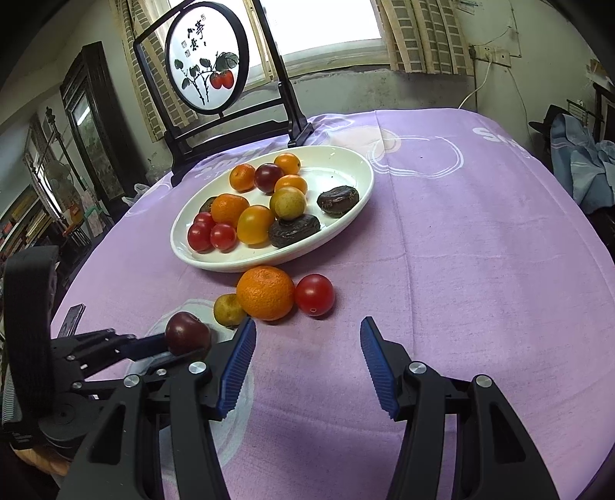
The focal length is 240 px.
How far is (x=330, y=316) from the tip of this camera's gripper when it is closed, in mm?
44

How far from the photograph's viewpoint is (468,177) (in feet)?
0.755

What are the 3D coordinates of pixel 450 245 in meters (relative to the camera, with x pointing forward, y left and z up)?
(0.179, -0.122, 0.014)

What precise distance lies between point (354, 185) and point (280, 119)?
967mm

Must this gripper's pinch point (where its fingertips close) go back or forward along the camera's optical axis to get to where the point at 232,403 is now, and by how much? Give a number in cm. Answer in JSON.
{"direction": "back", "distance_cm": 5.7}

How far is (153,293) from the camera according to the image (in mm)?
244

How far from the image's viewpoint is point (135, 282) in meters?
0.271

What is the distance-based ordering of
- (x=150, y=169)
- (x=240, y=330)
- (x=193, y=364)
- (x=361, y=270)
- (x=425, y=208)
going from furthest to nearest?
(x=150, y=169) → (x=425, y=208) → (x=361, y=270) → (x=240, y=330) → (x=193, y=364)

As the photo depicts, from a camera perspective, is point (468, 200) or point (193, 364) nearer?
point (193, 364)

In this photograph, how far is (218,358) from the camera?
0.085m

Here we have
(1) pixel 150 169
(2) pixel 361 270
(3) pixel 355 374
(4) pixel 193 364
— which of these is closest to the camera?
(4) pixel 193 364

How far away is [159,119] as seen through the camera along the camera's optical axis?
0.824 m

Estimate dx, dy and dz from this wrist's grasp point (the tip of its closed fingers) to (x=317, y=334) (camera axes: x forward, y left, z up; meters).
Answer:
(0.034, -0.005, -0.015)

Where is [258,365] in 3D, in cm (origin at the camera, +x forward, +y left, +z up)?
(15.6, 3.7, -7.4)

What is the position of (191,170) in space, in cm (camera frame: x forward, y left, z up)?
(55.9, 32.1, 25.2)

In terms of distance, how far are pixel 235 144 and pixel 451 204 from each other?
0.477 meters

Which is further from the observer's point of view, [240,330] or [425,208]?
[425,208]

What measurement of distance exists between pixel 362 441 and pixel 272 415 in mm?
59

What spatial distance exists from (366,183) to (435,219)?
0.081 m

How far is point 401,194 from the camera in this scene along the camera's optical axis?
0.793 ft

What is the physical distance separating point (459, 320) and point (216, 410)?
0.153m

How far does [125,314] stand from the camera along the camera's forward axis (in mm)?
232

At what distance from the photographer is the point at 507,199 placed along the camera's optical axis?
19.0 centimetres

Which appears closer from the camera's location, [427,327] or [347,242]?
[427,327]

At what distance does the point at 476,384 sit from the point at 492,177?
27.8cm

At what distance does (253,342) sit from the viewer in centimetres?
11.3

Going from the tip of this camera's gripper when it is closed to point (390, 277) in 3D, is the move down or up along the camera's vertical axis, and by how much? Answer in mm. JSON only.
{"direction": "up", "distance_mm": 24}
